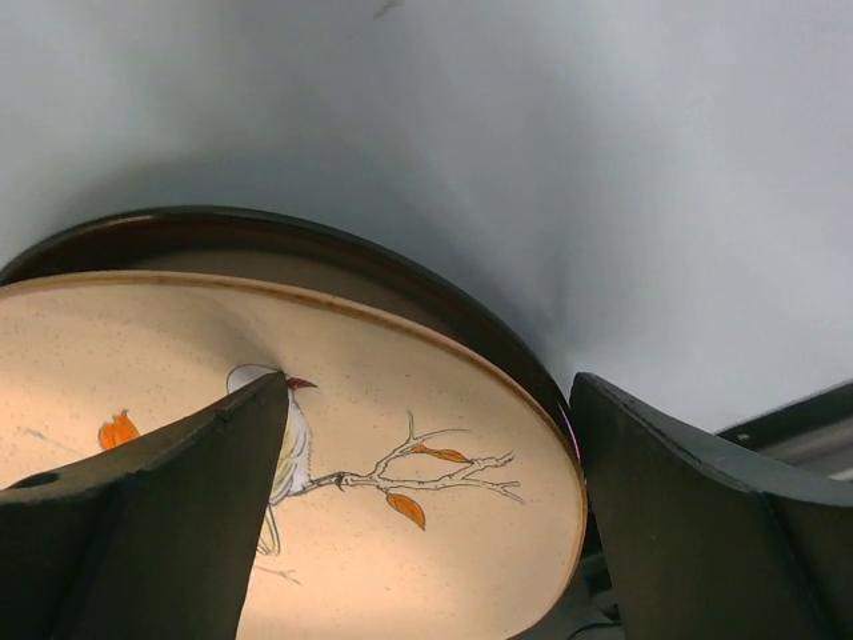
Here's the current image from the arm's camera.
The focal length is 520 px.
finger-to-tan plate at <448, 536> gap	56 millimetres.
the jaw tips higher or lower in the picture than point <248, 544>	Higher.
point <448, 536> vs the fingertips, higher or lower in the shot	Lower.
